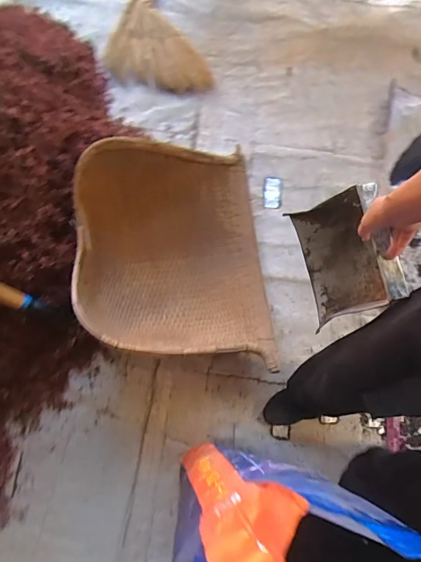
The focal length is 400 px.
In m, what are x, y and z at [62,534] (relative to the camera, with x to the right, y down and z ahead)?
(-0.363, 0.621, 0.970)

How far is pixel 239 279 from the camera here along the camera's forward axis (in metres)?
1.211

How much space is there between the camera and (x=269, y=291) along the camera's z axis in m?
1.208

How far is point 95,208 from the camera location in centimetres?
112.4

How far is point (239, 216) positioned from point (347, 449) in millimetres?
744

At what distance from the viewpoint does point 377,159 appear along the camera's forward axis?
138.0cm

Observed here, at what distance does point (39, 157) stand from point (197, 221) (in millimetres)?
493

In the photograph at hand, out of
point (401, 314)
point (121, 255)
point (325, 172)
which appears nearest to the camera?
point (401, 314)

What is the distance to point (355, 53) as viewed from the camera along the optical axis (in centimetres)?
150.8

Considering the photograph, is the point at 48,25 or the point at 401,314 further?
the point at 48,25

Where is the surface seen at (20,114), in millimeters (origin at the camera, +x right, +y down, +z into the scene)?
(-537, -470, 1117)

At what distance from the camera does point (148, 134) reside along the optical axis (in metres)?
1.362

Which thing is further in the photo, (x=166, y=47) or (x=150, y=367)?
(x=166, y=47)

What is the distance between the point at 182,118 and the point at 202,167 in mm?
269

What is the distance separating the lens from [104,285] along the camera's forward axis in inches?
44.27

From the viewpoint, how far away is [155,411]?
1.077 m

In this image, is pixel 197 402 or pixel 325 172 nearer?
pixel 197 402

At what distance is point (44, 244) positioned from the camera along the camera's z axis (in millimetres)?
1094

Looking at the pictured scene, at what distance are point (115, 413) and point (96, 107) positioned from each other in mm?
998

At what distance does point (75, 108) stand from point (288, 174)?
73.1 centimetres

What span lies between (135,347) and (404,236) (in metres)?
0.620

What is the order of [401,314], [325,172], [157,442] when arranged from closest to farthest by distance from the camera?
1. [401,314]
2. [157,442]
3. [325,172]

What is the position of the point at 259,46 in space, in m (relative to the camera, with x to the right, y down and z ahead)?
(0.185, -0.890, 1.504)
